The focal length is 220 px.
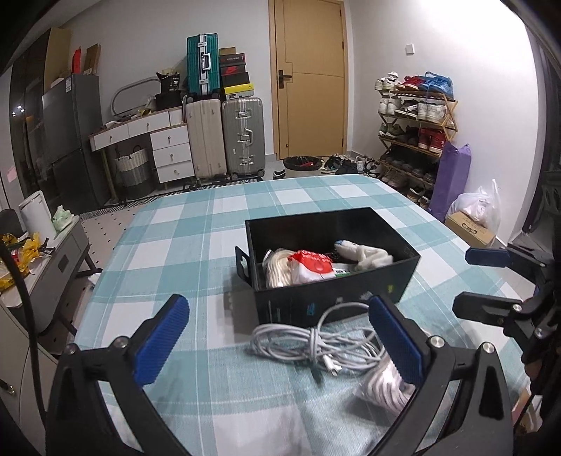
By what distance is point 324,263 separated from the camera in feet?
0.80

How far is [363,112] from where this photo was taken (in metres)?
2.04

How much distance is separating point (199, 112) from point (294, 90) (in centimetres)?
110.6

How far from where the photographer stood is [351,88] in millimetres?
2039

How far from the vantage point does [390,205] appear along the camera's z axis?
45.5 cm

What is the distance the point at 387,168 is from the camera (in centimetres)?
174.3

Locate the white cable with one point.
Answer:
(309, 342)

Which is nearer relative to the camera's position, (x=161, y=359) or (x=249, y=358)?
(x=161, y=359)

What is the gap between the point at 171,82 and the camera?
4.274 feet

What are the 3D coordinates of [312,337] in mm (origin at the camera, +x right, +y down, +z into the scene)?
(28, 89, 168)

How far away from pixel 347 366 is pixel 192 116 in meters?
1.89

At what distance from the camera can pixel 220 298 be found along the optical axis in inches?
9.90

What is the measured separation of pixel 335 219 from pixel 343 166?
1.78 m

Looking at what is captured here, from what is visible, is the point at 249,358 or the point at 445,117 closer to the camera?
the point at 249,358

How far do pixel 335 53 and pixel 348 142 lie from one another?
1.17m

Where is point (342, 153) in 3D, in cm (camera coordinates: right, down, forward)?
(80.5, -101.8, 252.4)

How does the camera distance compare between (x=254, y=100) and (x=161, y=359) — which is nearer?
(x=161, y=359)

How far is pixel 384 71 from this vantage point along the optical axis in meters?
1.47
